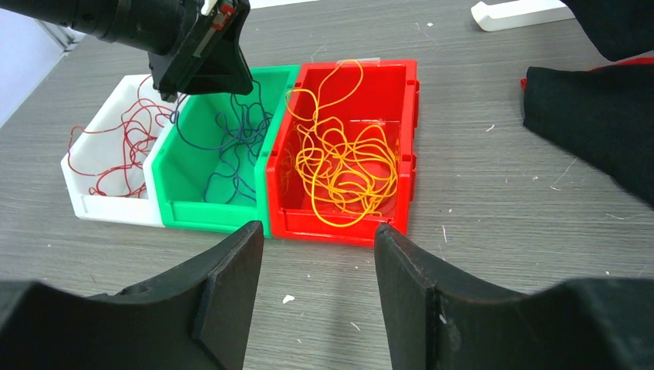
Quick sanity check: is the white plastic bin located at (96, 150) closer than 50 cm to the end effector tips? Return a boolean.
Answer:
true
Quick one: lateral offset from the jaws to the green bin located at (203, 204)?
Answer:
left: 11.3 cm
Lateral shift needed to align the end effector with the black cloth located at (589, 108)?
Answer:
right: 25.1 cm
If the gripper moves 30 cm in the direction it points, is it still short of the black cloth located at (589, 108), or not? Return a boolean.
Answer:
false
Tell me how much farther the gripper must advance to line up with the green bin located at (203, 204).
Answer:
11.4 cm
